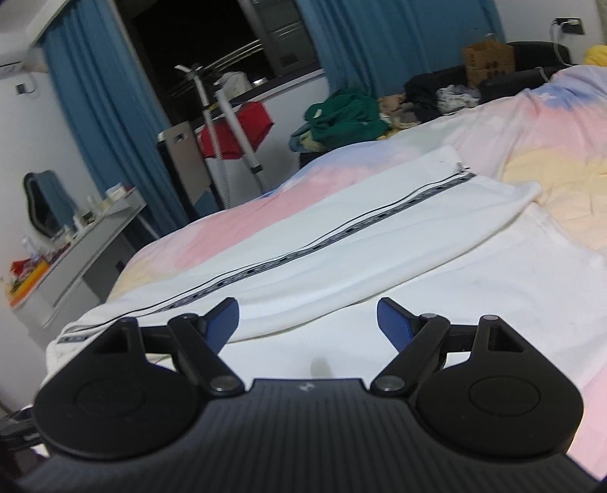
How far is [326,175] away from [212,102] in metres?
0.937

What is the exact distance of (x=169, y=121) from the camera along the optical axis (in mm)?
1726

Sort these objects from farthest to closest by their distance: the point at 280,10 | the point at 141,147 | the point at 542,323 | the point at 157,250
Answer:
the point at 141,147
the point at 280,10
the point at 157,250
the point at 542,323

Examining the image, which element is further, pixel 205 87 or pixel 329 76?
pixel 329 76

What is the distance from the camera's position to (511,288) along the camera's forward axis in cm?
22.9

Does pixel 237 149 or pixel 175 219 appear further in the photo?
pixel 175 219

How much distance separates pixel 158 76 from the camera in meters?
1.657

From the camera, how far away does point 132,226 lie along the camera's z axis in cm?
198.7

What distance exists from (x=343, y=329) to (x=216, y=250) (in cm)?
36.8

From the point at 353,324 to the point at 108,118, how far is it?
2.217 metres

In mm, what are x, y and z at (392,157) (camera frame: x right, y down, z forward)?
(167, -165, 539)

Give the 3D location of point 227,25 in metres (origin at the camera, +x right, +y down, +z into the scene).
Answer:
(-0.569, -1.472, 1.469)

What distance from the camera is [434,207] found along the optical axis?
37.6 cm

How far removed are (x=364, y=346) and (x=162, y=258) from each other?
0.565 meters

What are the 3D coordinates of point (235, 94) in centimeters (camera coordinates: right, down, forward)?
(-59.2, -113.8, 196.6)

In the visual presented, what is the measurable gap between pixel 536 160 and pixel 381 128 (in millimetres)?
917

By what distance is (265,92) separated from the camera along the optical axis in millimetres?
1554

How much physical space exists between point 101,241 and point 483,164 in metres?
1.845

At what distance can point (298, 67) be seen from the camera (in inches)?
61.76

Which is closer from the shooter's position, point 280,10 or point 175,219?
point 280,10

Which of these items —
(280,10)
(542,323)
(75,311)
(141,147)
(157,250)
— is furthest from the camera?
(141,147)

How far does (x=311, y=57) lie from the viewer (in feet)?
5.024

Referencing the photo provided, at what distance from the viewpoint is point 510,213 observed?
0.294m
